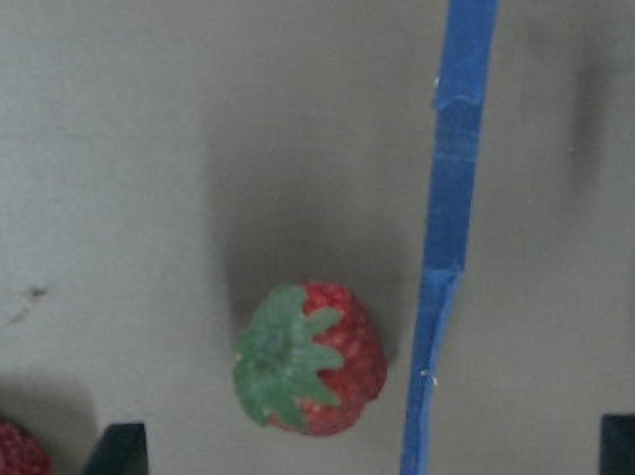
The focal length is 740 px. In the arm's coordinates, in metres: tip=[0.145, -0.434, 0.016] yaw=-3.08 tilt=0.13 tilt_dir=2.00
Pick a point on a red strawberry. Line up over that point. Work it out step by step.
Red strawberry: at (307, 373)
Spot straight below the gripper: (359, 386)
Error right in the picture: about -0.014 m
Error up in the picture: about 0.021 m
Picture right, in the arm's axes = (cos(yaw), sin(yaw)) = (cos(-3.08), sin(-3.08)) = (-0.998, -0.062)
Picture up, in the arm's axes = (-sin(yaw), cos(yaw)) = (0.062, -0.998)
Move = error right * picture right + error up * picture up = -0.014 * (-0.998, -0.062) + 0.021 * (0.062, -0.998) = (0.015, -0.020) m
New position = tip + move = (0.145, -0.434) + (0.015, -0.020) = (0.160, -0.454) m
Length of the move = sqrt(0.015^2 + (-0.020)^2) = 0.025 m
Lined up already (within 0.02 m)? 0.025 >= 0.02, so no
